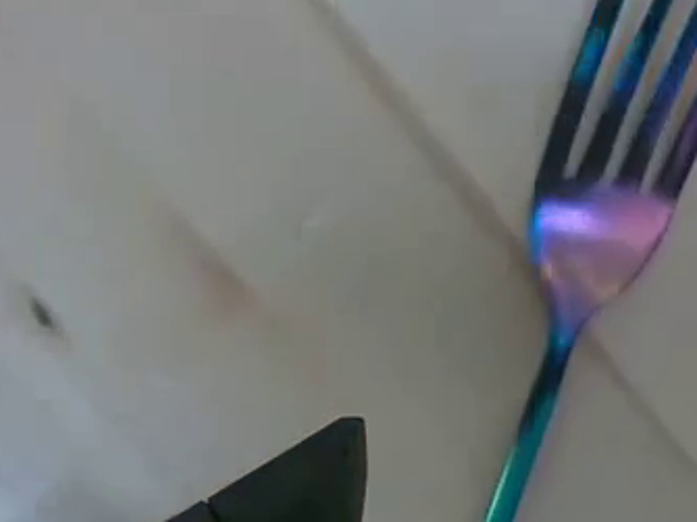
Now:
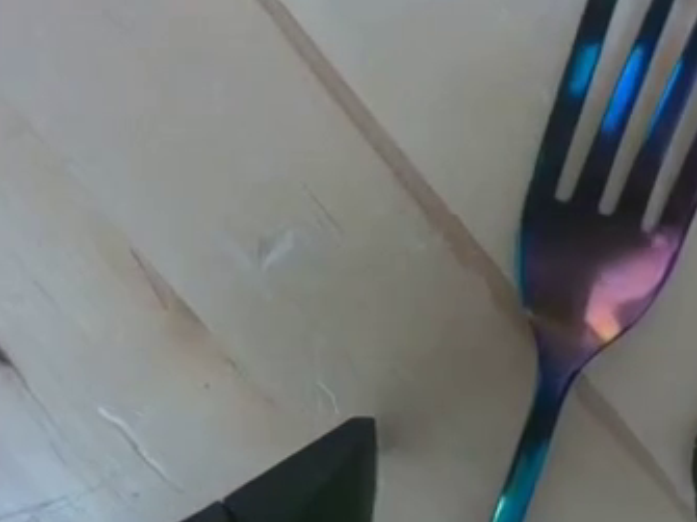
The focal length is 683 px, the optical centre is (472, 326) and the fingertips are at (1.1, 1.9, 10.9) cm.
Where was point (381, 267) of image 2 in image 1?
[409, 234]
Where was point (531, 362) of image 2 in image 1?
[540, 320]
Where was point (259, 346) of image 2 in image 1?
[295, 308]
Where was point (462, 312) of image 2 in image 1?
[480, 274]
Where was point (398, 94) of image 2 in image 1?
[430, 81]
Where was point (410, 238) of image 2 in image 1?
[436, 208]
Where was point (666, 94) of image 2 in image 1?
[664, 76]
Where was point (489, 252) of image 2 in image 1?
[504, 217]
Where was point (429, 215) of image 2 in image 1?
[453, 187]
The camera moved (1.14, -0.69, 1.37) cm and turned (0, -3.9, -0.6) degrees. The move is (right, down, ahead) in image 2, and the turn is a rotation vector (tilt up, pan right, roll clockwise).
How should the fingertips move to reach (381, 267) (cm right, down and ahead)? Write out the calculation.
Same point in image 1: (409, 234)
Lens distortion: small
With the camera's turn undone = (409, 234) rotated by (0, 3.9, 0.6) degrees = (457, 234)
Shift in x = 457 - 381 = 76 px
Pixels from centre = 457 - 472 = -15 px
Depth = (focal length * move right - pixels from centre * move ahead) / shift = (683 * 1.14 - (-15) * 1.37) / 76 = (778.62 - (-20.55)) / 76 = 799.17 / 76 = 10.5 cm
Right of the camera = (x - centre x) * depth / focal length = (381 - 472) * 10.5 / 683 = -1.4 cm
Down from the camera = (y - centre y) * depth / focal length = (267 - 326) * 10.5 / 683 = -0.9 cm
Offset = (right, down, depth) - fingertips = (-1.4, -0.9, 10.5) - (1.1, 1.9, 10.9) = (-2.5, -2.8, -0.4) cm
Would the fingertips close on that exact spot? no
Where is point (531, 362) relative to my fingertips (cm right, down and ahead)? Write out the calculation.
Same point in image 1: (540, 320)
Lens distortion: small
With the camera's turn undone = (540, 320) rotated by (0, 3.9, 0.6) degrees = (587, 321)
Shift in x = 587 - 531 = 56 px
Pixels from centre = 587 - 472 = 115 px
Depth = (focal length * move right - pixels from centre * move ahead) / shift = (683 * 1.14 - 115 * 1.37) / 56 = (778.62 - 157.55) / 56 = 621.07 / 56 = 11.1 cm
Right of the camera = (x - centre x) * depth / focal length = (531 - 472) * 11.1 / 683 = 1.0 cm
Down from the camera = (y - centre y) * depth / focal length = (362 - 326) * 11.1 / 683 = 0.6 cm
Offset = (right, down, depth) - fingertips = (1.0, 0.6, 11.1) - (1.1, 1.9, 10.9) = (-0.1, -1.3, 0.2) cm
Would the fingertips close on that exact spot? maybe
